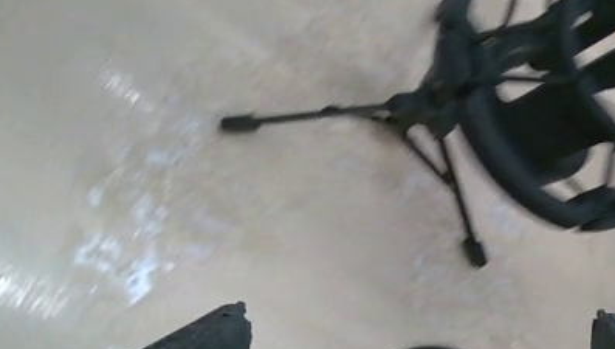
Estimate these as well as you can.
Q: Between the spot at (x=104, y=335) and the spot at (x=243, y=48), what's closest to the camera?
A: The spot at (x=104, y=335).
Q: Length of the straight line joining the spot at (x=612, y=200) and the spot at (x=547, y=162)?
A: 2.2 cm or so.
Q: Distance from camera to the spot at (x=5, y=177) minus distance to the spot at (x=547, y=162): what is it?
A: 20.8 cm more distance.
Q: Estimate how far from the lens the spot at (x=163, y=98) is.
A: That's 43.0 cm.
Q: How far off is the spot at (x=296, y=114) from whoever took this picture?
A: Maybe 45.1 cm.
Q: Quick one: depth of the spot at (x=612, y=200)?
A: Roughly 18.2 cm from the viewpoint.
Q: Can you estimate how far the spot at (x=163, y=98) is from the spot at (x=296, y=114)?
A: Straight line: 8.1 cm.
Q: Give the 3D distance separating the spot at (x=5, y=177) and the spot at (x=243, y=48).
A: It's about 15.5 cm.
